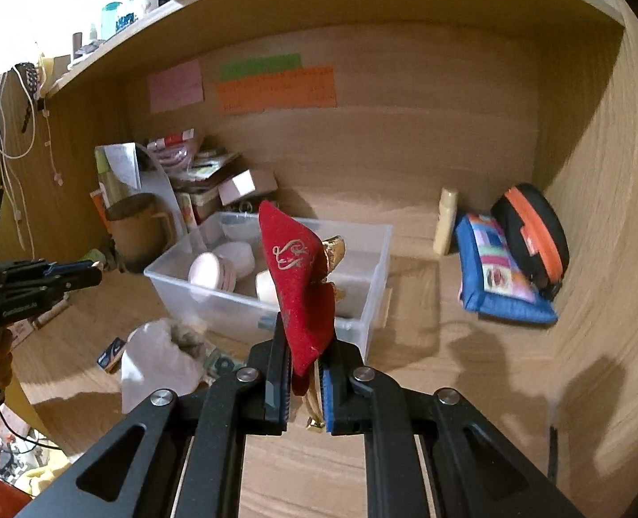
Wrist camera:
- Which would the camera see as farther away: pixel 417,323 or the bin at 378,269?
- Pixel 417,323.
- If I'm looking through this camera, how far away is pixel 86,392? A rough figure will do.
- Approx. 20 centimetres.
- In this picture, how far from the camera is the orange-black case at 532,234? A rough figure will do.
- Approx. 23 centimetres.
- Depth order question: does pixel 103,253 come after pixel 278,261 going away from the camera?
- Yep.
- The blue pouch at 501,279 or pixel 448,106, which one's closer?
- The blue pouch at 501,279.
